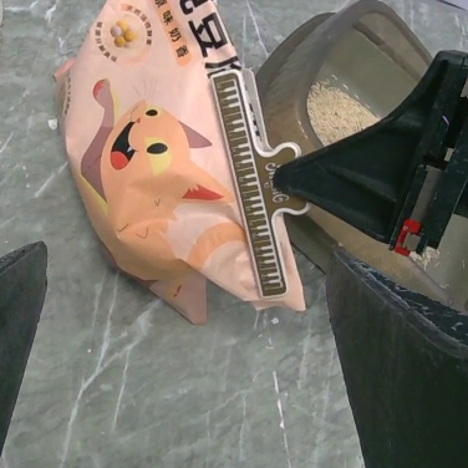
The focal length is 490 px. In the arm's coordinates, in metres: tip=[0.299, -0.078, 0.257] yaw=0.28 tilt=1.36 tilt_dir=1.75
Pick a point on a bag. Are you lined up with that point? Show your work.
Bag: pixel (141, 127)
Going straight down, the gripper lands at: (57, 357)
Gap right in the picture ≈ 0.019 m
Gap up in the picture ≈ 0.134 m
Picture right, in the arm's axes = (cos(yaw), sin(yaw)) = (cos(0.28), sin(0.28)) = (0.961, 0.276)
Picture up, in the arm's axes = (-sin(yaw), cos(yaw)) = (-0.276, 0.961)
Move = gap right × picture right + gap up × picture up = 0.019 × (0.961, 0.276) + 0.134 × (-0.276, 0.961) = (-0.019, 0.134) m
New position = tip + move = (0.299, -0.078) + (-0.019, 0.134) = (0.280, 0.056) m
Distance to move = √((-0.019)² + 0.134²) = 0.135 m
Lined up (within 0.02 m)? 0.135 ≥ 0.02, so no
